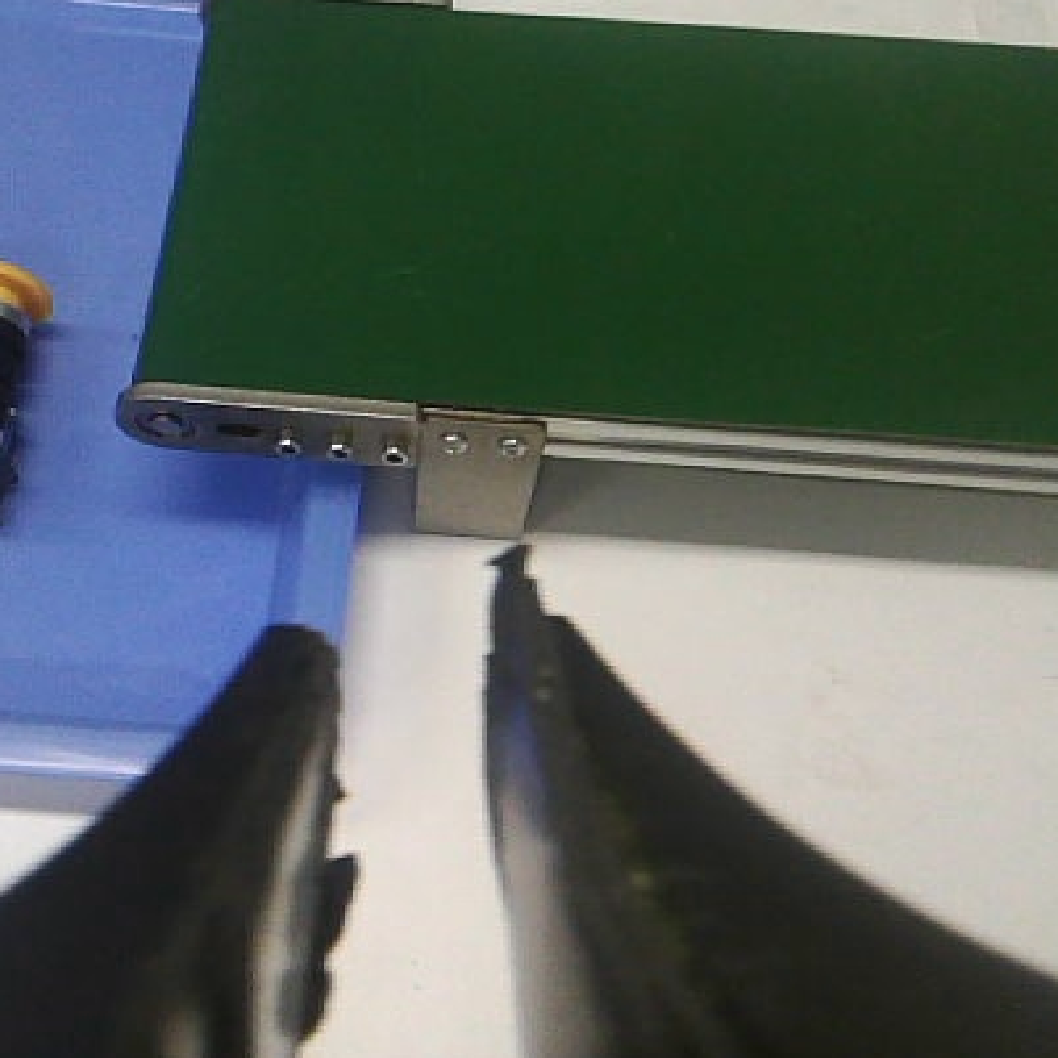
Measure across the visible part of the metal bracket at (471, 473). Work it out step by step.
True size ≈ 3.3 cm
Edges: (418, 468), (536, 481)
Size in pixels = √((536 - 418)² + (481 - 468)²) = 119 px
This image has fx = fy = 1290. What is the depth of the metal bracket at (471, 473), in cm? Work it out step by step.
Distance from the camera = focal length · true size / size in pixels = 1290 · 3.3 / 119 = 35.8 cm
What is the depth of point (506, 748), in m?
0.102
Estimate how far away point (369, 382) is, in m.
0.340
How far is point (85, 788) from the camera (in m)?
0.336
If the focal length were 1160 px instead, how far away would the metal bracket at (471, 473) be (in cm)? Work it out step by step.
Distance from the camera = focal length · true size / size in pixels = 1160 · 3.3 / 119 = 32.2 cm
